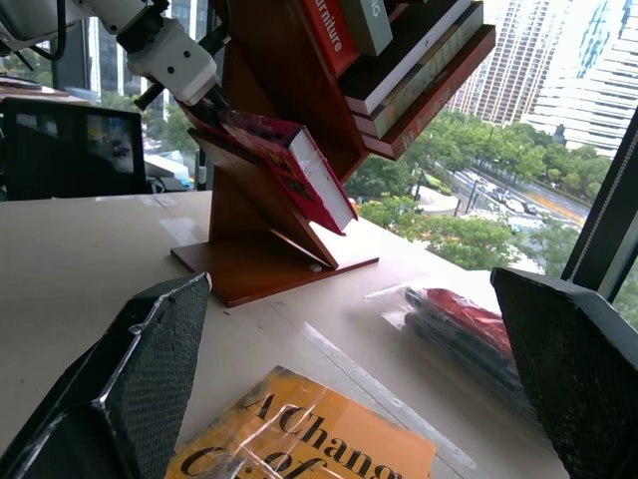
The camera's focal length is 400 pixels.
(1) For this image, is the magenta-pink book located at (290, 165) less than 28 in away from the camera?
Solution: yes
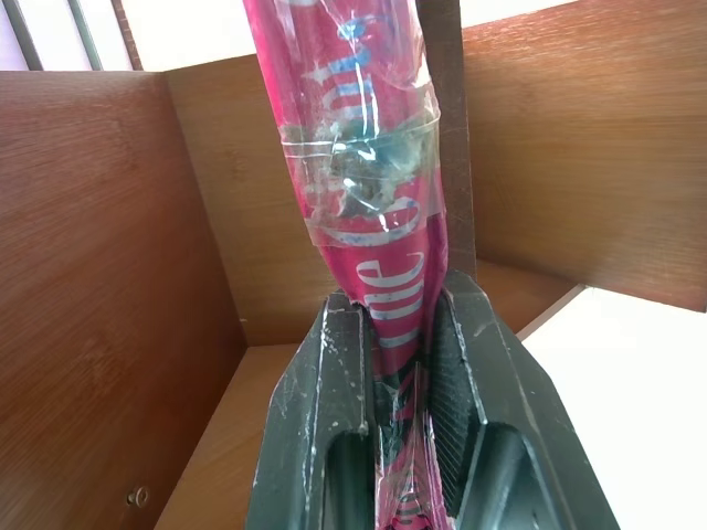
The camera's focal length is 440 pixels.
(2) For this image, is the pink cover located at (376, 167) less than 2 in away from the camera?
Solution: no
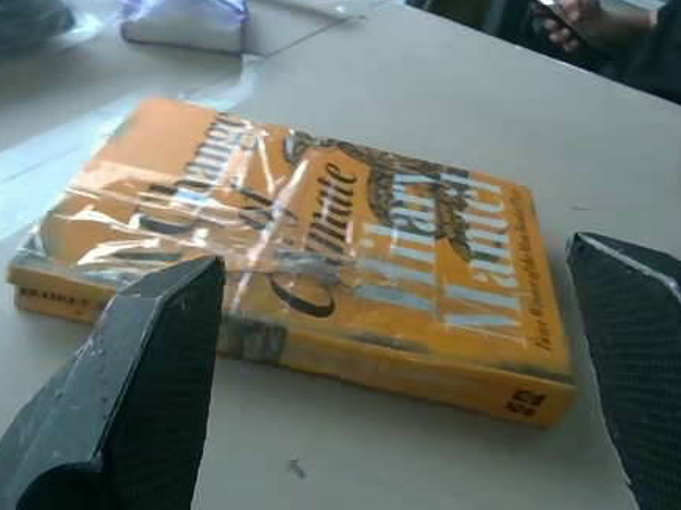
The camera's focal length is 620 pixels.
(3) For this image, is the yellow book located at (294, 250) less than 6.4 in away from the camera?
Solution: no
